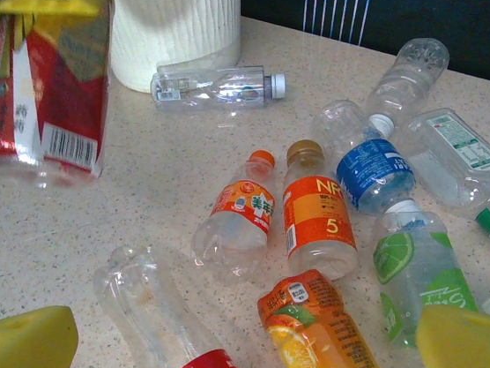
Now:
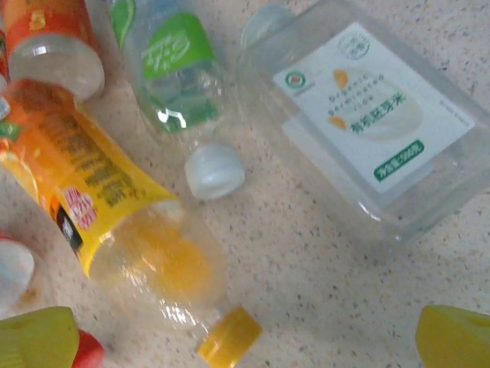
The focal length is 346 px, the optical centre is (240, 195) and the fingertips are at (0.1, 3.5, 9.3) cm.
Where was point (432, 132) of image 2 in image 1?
out of view
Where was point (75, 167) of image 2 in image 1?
out of view
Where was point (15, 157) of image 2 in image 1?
[301, 340]
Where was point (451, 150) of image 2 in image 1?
out of view
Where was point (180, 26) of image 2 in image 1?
[455, 282]
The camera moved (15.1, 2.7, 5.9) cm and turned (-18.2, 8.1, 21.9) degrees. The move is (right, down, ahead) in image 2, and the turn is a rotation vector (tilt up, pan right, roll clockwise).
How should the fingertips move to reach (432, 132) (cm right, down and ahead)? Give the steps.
Match in image 1: out of view, so can't triangulate
Depth by eye ≈ 16.6 cm
Right of the camera = (x − centre x) × depth / focal length = (432 − 240) × 16.6 / 346 = 9.2 cm
Down from the camera = (y − centre y) × depth / focal length = (132 − 195) × 16.6 / 346 = -3.0 cm
Offset = (right, down, depth) − fingertips = (9.2, -3.0, 16.6) − (0.1, 3.5, 9.3) = (9.1, -6.5, 7.3) cm
Is that point where the fingertips would close? no
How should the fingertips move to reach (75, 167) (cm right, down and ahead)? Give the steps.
Match in image 1: out of view, so can't triangulate
Depth by eye ≈ 18.1 cm
Right of the camera = (x − centre x) × depth / focal length = (75 − 240) × 18.1 / 346 = -8.6 cm
Down from the camera = (y − centre y) × depth / focal length = (167 − 195) × 18.1 / 346 = -1.5 cm
Offset = (right, down, depth) − fingertips = (-8.6, -1.5, 18.1) − (0.1, 3.5, 9.3) = (-8.7, -5.0, 8.8) cm
Is that point where the fingertips would close? no
